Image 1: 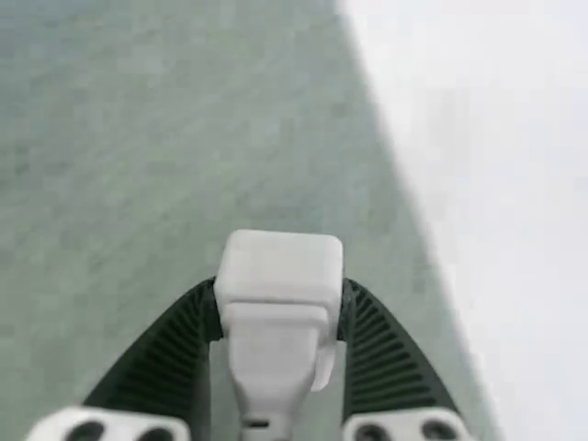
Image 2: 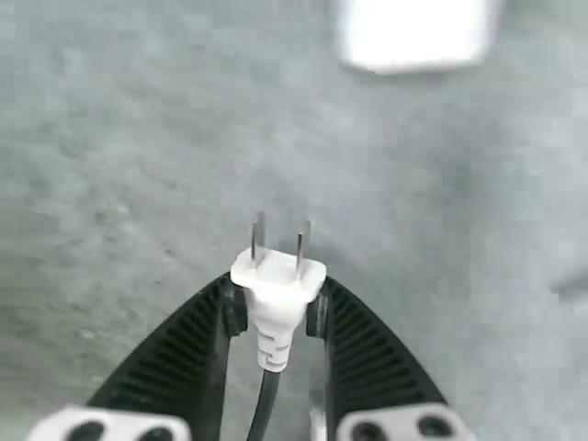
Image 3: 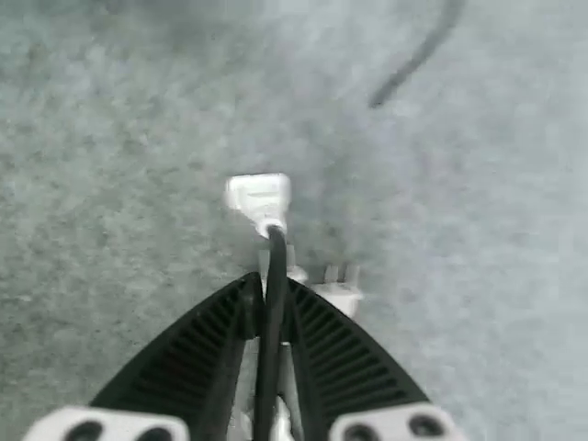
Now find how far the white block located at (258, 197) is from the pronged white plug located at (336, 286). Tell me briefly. It comes to 76 millimetres.
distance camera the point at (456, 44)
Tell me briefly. Depth: 229 millimetres.
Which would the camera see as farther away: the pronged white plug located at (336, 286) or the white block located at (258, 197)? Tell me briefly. the pronged white plug
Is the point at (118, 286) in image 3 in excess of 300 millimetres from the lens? No.
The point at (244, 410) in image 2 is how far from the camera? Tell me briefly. That's 176 millimetres.
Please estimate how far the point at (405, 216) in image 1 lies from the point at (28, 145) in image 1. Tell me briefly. I'd say 282 millimetres.
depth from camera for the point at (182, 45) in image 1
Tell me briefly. Estimated at 241 millimetres.
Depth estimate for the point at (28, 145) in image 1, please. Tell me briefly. It's about 192 millimetres away.
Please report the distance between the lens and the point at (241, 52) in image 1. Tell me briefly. Its depth is about 267 millimetres.
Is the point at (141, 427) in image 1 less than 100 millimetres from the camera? Yes.
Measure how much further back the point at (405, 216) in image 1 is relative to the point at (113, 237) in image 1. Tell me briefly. Around 154 millimetres, I think.
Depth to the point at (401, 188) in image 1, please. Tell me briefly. Close to 357 millimetres.
